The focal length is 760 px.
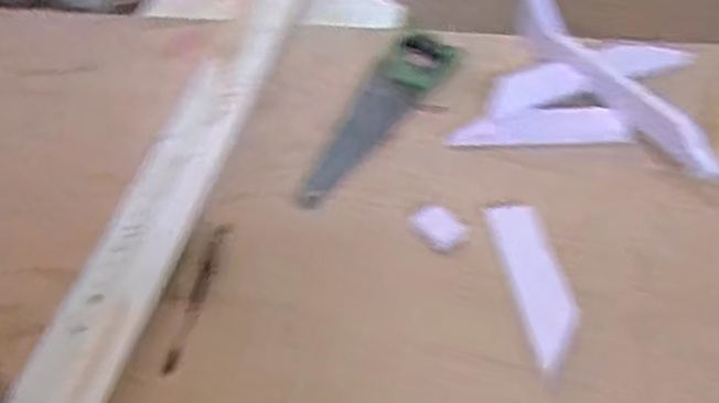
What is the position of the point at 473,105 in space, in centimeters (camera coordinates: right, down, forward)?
(17.8, -15.1, 118.0)

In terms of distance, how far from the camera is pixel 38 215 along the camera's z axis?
4.210ft

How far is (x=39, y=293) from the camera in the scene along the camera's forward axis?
1251 millimetres

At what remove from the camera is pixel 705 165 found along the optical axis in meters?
1.024

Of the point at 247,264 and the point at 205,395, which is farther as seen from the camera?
the point at 247,264

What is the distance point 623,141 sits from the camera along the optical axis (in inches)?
42.75

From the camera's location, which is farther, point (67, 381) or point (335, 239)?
point (335, 239)

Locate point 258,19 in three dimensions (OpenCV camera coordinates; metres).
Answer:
(-0.184, -0.333, 1.380)

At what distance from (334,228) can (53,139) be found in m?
0.589

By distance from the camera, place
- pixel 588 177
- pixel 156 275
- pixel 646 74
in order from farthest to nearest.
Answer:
1. pixel 646 74
2. pixel 588 177
3. pixel 156 275

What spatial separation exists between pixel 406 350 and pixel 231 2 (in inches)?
41.30

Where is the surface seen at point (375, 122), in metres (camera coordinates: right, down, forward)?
(0.025, -0.121, 1.162)

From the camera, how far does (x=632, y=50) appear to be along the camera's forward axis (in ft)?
4.165

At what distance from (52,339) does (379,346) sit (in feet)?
1.248

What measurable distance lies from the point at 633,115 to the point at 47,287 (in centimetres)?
97.0

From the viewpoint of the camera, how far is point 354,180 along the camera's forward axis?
1.080 meters

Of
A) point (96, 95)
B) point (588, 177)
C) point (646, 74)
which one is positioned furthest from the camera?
point (96, 95)

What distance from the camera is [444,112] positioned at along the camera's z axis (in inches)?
46.04

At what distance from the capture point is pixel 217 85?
1244 mm

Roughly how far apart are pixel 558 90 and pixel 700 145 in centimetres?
23.5

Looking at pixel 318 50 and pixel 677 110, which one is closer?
pixel 677 110

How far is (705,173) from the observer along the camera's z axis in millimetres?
1017

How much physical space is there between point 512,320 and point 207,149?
1.701ft
